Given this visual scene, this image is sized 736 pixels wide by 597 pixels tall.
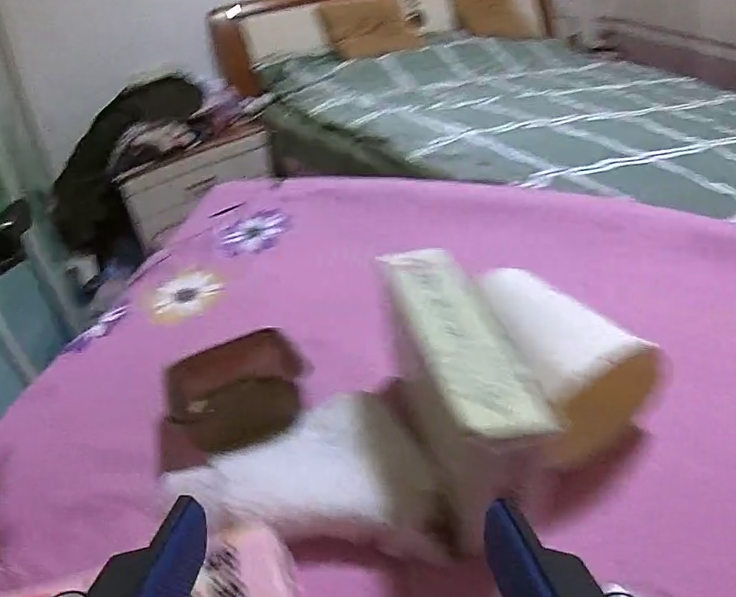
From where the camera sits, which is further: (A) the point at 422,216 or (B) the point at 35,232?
(B) the point at 35,232

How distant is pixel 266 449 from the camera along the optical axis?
218 millimetres

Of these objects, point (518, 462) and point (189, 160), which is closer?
point (518, 462)

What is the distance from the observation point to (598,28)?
116.41 inches

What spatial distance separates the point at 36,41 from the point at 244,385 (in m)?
2.316

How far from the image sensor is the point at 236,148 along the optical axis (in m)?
1.924

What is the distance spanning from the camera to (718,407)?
22.0 cm

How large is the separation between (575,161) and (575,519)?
98.4 cm

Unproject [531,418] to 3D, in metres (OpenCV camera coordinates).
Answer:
(0.050, 0.036, 0.148)

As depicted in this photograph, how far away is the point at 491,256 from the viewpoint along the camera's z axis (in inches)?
13.94

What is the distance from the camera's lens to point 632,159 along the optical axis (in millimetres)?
1019

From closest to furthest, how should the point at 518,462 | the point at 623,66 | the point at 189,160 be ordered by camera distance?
1. the point at 518,462
2. the point at 189,160
3. the point at 623,66

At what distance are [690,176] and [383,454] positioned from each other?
104.2 centimetres

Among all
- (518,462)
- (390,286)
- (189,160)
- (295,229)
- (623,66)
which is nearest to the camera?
(518,462)

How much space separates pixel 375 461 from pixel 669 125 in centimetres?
151.5

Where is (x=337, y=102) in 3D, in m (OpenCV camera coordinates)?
(-0.101, -0.708, 1.736)

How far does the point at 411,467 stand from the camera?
0.203 metres

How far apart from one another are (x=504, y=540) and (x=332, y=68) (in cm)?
220.1

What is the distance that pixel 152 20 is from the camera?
1890mm

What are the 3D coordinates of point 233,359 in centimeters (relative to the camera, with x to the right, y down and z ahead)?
(-7.1, 3.1, 26.1)

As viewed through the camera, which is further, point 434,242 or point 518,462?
point 434,242

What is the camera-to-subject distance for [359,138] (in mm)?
1420

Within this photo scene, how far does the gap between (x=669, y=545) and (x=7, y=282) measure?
1402 millimetres
